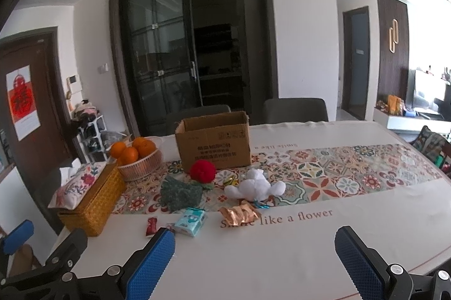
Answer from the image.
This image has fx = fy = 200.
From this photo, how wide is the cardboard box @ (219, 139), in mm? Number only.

226

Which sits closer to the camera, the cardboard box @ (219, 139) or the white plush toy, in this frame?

white plush toy

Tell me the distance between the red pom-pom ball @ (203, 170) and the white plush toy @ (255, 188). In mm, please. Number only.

167

